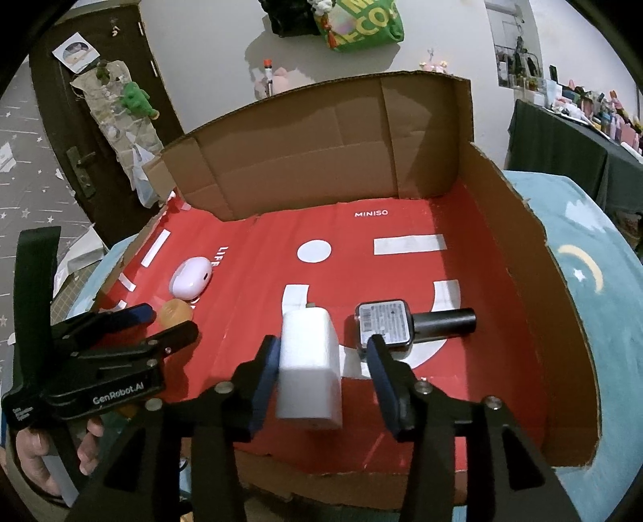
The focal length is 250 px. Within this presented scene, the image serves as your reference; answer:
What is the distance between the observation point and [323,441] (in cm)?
11.8

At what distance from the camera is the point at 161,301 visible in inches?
8.98

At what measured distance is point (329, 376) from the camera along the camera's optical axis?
4.10 inches

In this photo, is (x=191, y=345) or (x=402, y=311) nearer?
(x=402, y=311)

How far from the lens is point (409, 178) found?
230 millimetres

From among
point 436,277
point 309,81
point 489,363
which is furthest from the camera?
point 309,81

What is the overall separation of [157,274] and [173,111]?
144.8cm

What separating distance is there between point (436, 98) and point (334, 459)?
0.284 m

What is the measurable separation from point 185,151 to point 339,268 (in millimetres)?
239

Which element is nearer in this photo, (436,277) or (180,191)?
(436,277)

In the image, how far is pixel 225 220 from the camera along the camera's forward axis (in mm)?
318

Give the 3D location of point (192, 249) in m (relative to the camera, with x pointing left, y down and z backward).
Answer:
(0.161, -0.036, -0.276)

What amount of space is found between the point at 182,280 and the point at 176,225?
0.113m

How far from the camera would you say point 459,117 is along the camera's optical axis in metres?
0.163

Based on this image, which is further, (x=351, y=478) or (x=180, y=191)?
(x=180, y=191)

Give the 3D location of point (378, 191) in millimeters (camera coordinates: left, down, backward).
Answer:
(-61, -95, -252)

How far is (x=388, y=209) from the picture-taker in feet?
0.809

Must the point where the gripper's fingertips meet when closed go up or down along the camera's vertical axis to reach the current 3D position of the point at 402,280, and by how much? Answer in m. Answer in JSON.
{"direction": "up", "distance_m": 0.036}

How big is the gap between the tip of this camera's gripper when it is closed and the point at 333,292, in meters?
0.069

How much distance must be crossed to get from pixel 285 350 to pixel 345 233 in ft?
0.501

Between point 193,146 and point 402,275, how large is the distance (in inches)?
10.77

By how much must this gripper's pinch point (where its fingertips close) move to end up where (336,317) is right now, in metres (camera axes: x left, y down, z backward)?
(-0.009, -0.009, -0.046)

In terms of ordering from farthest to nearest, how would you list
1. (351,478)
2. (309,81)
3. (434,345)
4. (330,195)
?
(309,81), (330,195), (434,345), (351,478)

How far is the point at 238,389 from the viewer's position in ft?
0.245

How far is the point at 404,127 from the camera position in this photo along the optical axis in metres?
0.191

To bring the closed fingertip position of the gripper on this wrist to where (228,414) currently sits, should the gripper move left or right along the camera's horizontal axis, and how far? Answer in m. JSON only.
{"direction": "left", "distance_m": 0.031}

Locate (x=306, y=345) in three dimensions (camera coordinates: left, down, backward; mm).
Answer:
(7, 31, -113)
